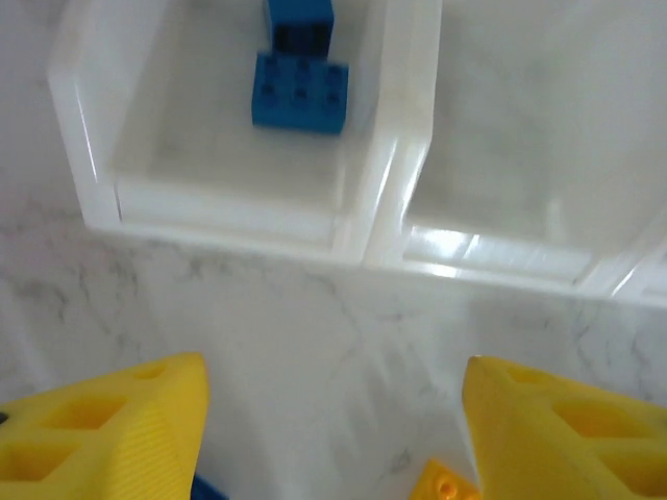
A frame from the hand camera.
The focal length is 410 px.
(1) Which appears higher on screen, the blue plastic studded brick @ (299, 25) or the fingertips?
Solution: the blue plastic studded brick @ (299, 25)
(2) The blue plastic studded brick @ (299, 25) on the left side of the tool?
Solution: yes
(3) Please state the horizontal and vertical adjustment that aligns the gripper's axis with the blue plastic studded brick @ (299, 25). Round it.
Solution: left by 0.02 m, then up by 0.07 m
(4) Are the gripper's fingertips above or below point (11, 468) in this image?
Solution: above
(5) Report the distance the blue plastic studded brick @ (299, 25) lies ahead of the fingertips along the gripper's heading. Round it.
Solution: approximately 0.16 m
